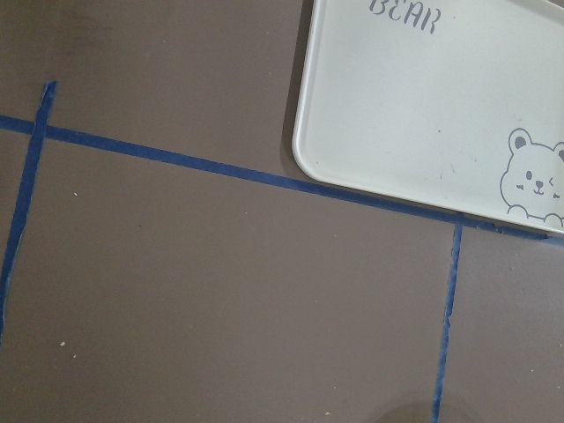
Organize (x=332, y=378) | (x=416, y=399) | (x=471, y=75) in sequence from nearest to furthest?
(x=332, y=378)
(x=416, y=399)
(x=471, y=75)

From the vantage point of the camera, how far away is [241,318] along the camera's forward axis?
356mm

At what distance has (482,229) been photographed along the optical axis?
1.457 ft

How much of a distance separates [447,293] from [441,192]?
0.343ft

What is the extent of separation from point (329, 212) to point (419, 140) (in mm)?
125

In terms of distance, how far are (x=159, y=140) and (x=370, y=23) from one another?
0.237m

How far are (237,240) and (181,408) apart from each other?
0.146 metres

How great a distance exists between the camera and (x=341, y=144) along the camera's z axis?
1.280 feet

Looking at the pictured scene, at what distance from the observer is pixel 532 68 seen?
0.472m

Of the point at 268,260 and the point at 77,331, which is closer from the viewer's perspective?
the point at 77,331

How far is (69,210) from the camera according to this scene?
12.41 inches

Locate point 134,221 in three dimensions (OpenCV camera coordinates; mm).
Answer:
(-119, 6, 330)

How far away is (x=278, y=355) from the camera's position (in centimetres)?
36.6

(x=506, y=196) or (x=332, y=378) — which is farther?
(x=506, y=196)

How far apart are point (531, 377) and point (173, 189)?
17.39 inches

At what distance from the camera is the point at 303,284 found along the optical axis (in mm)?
375

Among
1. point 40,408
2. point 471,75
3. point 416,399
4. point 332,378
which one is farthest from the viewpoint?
point 471,75

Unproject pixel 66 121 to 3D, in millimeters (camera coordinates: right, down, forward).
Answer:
(-167, -72, 317)

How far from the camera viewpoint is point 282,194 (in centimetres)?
37.2

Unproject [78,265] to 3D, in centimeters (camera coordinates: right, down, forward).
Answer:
(-15.7, 4.0, 31.6)

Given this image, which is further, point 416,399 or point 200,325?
point 416,399

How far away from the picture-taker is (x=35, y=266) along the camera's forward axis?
12.08 inches

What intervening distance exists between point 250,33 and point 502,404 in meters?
0.464
